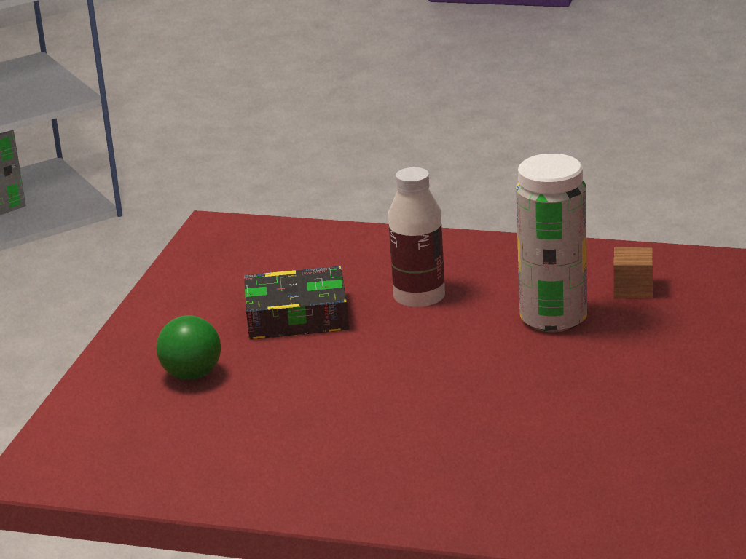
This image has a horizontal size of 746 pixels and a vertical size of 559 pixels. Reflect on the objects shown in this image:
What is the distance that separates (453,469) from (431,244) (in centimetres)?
28.4

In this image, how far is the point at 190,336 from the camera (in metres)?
1.683

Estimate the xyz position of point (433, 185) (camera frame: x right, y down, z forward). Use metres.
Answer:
(0.115, -0.177, 3.682)

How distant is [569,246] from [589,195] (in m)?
1.917

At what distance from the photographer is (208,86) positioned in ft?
13.740

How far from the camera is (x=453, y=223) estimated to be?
11.602 ft

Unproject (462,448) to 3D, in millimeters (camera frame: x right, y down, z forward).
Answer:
(74, 139, 1592)

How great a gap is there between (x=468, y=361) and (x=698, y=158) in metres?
2.096

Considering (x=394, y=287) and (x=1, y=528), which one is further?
(x=394, y=287)

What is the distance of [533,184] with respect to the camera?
1682mm

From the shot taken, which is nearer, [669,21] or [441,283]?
[441,283]

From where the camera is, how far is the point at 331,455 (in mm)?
1595

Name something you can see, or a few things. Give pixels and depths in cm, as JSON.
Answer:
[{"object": "jar", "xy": [551, 242], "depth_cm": 170.0}, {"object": "ball", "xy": [188, 347], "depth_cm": 168.1}]

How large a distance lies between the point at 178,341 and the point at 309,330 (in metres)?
0.144

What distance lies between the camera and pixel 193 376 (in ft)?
5.565

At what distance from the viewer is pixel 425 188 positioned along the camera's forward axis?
176.6 cm

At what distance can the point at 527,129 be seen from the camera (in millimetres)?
3884

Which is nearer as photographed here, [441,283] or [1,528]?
[1,528]
